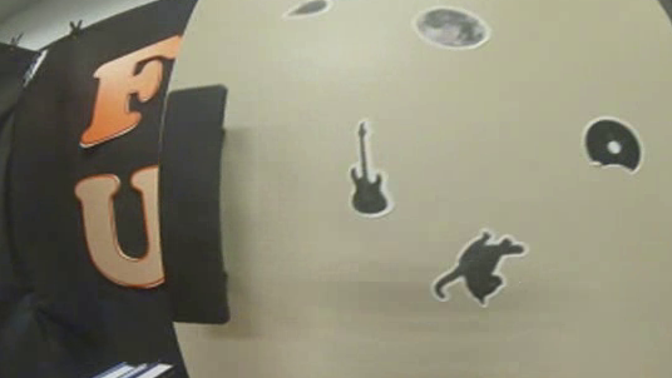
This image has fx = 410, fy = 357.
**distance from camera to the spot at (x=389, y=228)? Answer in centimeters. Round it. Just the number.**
22

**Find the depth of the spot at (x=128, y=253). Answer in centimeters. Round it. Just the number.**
73

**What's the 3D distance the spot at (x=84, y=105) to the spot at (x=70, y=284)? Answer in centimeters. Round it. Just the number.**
45

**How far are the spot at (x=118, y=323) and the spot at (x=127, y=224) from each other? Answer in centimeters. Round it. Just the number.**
24

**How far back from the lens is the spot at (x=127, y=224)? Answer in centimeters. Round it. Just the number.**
74

